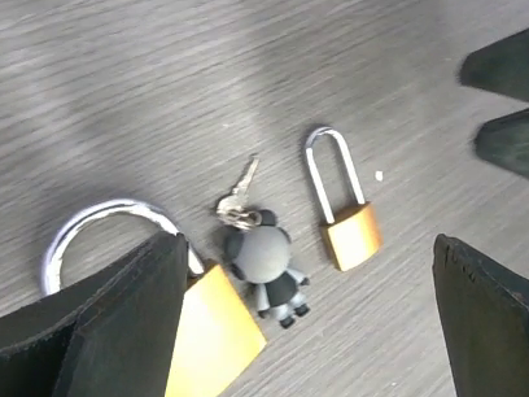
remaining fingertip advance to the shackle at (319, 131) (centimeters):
9.7
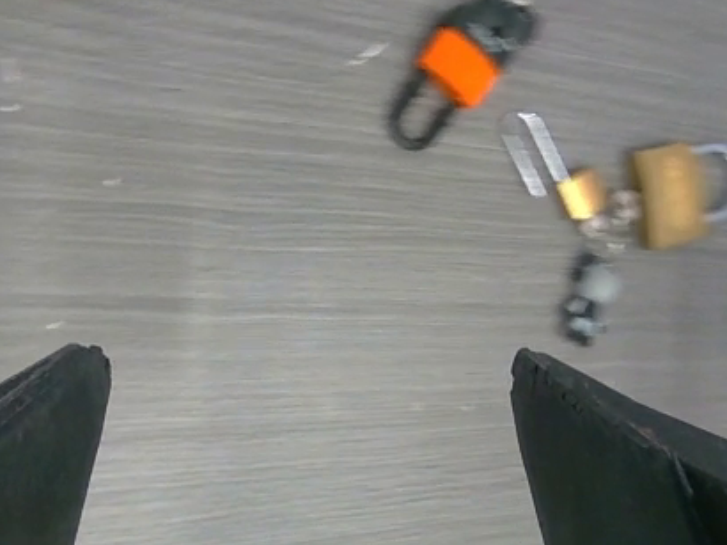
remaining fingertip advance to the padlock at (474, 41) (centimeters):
26.9
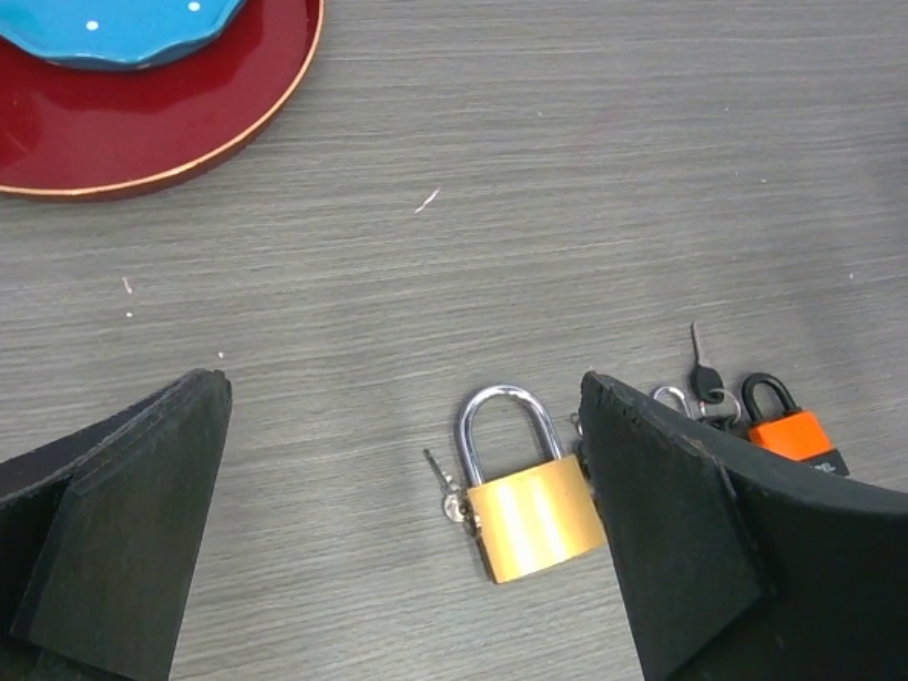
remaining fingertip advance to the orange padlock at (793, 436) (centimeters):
8.7
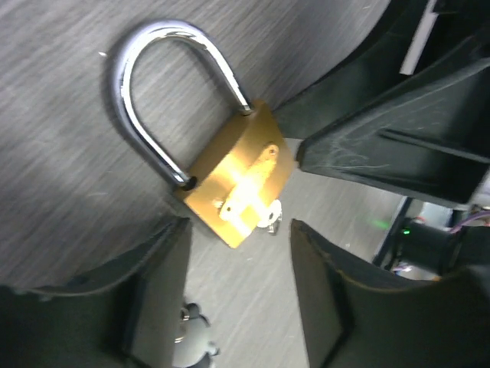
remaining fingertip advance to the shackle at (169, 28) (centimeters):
4.1
